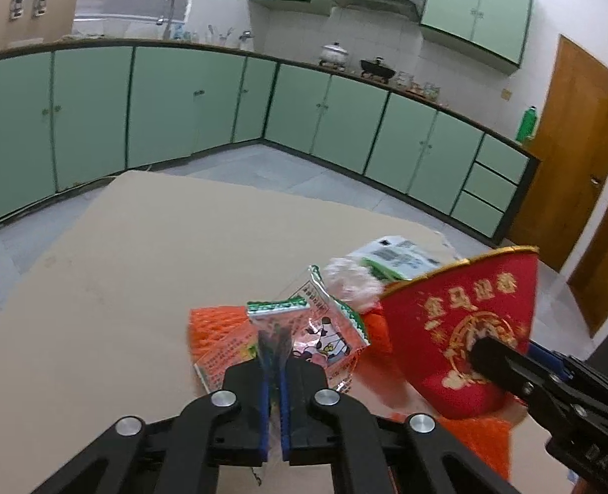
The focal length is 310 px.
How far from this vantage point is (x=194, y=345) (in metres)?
0.195

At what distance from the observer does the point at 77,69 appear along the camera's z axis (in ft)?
2.875

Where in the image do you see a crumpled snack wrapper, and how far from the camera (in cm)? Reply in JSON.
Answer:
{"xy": [313, 334], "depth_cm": 13.0}

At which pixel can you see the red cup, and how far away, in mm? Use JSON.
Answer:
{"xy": [467, 324], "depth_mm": 142}

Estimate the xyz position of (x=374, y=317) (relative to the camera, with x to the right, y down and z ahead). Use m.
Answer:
(0.059, 0.057, 0.243)

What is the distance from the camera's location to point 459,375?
5.52 inches

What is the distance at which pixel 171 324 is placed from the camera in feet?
0.728

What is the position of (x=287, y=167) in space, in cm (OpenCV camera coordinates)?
(-11.5, -57.7, 216.7)

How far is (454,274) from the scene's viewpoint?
150 mm

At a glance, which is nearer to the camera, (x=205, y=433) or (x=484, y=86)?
(x=205, y=433)

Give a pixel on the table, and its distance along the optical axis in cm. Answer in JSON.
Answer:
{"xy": [113, 279], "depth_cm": 24.0}

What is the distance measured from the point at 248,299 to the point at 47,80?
1.328 meters

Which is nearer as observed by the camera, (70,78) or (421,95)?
(70,78)

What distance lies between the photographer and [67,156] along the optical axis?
1051mm

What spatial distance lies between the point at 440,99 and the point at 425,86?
14.13 inches

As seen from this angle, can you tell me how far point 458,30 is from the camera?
1.548 m

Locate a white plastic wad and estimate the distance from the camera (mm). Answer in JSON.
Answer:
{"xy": [348, 279], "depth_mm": 257}

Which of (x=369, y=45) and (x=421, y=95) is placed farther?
(x=369, y=45)

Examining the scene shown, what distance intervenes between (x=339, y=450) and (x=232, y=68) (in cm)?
215.1

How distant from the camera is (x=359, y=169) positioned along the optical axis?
225.7 centimetres

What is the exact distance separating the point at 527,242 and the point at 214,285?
290.6cm
